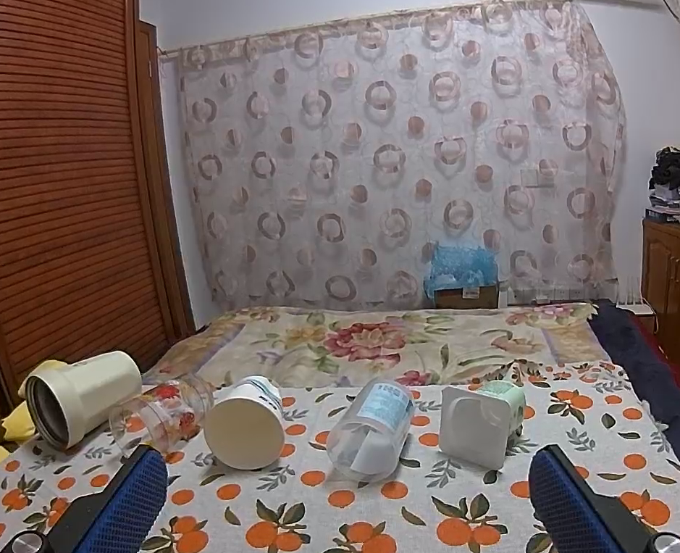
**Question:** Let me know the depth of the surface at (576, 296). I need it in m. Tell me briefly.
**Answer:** Its depth is about 2.0 meters.

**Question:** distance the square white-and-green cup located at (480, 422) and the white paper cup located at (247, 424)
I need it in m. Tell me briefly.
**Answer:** About 0.2 meters apart.

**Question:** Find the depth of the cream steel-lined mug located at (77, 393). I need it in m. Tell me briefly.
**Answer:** I'd say 0.4 meters.

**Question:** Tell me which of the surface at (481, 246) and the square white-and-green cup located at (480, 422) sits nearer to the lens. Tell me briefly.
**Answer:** The square white-and-green cup located at (480, 422), it seems.

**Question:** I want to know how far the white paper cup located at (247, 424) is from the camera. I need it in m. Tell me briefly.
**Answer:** It's about 0.4 meters away.

